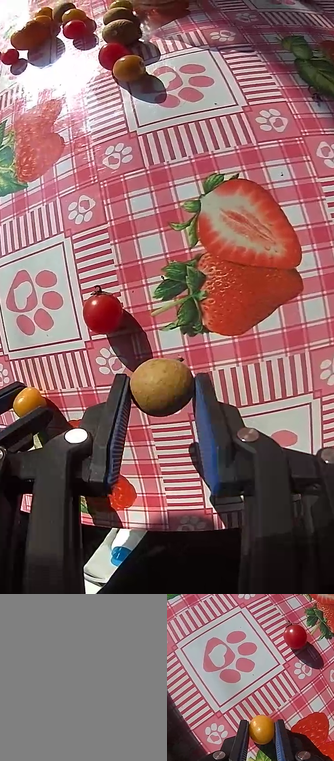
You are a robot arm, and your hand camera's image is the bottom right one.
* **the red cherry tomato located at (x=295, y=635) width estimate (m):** 0.022
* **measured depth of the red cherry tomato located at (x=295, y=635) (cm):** 12.8
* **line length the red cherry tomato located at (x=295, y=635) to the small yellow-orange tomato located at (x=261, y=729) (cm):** 7.8
